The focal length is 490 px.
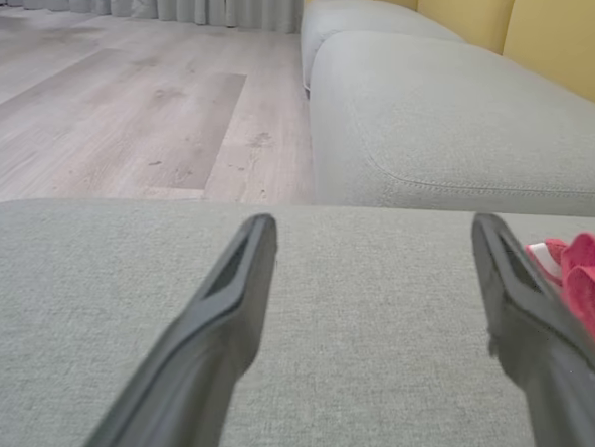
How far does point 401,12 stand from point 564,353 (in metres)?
2.234

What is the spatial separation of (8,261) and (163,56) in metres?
2.298

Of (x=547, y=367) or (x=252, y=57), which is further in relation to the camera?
(x=252, y=57)

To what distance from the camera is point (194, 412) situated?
6.8 centimetres

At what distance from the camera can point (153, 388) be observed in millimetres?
69

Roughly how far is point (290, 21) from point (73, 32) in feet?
4.449

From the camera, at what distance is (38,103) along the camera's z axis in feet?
5.554

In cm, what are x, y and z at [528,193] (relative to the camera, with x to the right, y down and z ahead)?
(27.4, -3.5, 55.2)

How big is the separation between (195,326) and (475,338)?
0.212 meters

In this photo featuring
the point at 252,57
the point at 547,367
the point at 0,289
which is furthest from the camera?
the point at 252,57

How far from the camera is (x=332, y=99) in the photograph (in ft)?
3.084

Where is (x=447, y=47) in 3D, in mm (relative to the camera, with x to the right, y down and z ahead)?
(397, -468, 1240)

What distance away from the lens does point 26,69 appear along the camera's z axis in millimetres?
2046

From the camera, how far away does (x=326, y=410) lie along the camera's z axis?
0.216 metres

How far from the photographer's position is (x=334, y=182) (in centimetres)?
70.2

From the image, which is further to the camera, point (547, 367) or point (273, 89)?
point (273, 89)

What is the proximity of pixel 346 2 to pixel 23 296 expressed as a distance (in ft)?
7.174

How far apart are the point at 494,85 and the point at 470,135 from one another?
0.320 metres

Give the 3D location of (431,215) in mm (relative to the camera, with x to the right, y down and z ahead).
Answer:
(115, -6, 410)

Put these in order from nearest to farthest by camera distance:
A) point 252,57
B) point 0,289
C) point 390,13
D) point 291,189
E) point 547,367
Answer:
point 547,367, point 0,289, point 291,189, point 390,13, point 252,57

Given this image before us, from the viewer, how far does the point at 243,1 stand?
130.78 inches

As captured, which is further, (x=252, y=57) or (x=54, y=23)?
(x=54, y=23)

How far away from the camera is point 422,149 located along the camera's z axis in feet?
1.952
